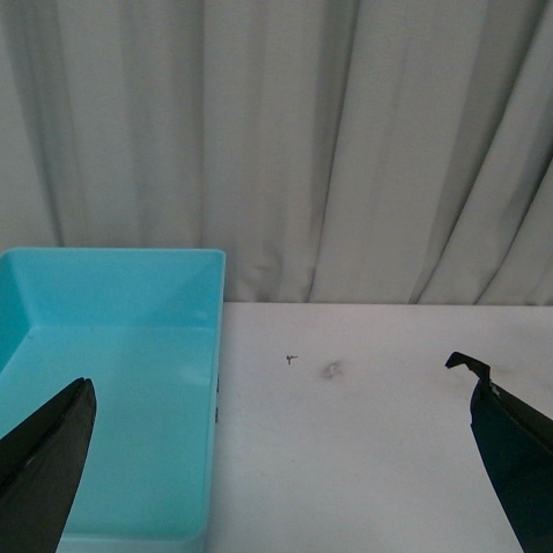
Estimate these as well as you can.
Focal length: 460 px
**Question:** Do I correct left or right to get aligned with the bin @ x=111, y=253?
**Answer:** left

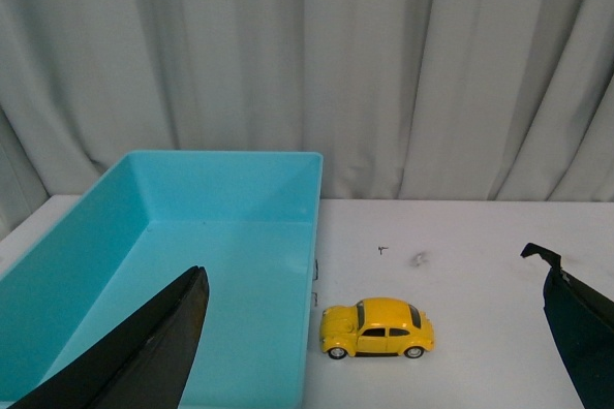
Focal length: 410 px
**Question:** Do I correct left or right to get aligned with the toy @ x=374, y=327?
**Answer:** right

